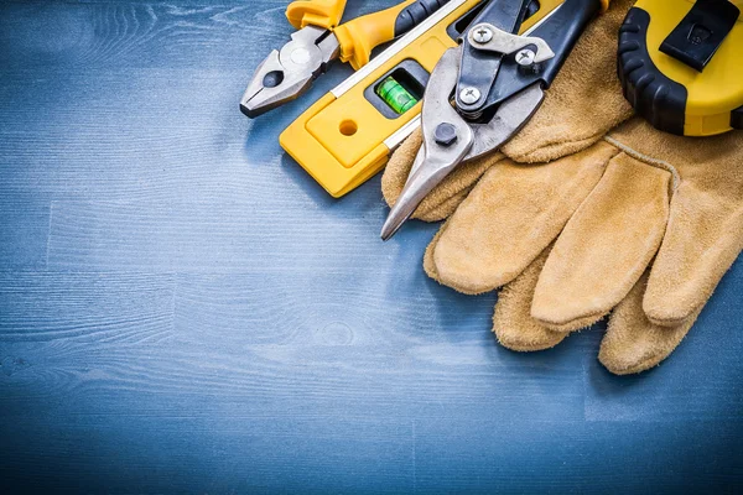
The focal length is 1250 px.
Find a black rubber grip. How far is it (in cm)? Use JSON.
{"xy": [648, 78], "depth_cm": 47.4}
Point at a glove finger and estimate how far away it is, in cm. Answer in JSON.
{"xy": [514, 219], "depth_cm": 48.3}
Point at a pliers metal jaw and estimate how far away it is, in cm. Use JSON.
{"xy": [290, 69], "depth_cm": 51.1}
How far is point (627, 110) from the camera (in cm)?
49.1
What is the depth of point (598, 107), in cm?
49.1
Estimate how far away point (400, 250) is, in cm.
50.6
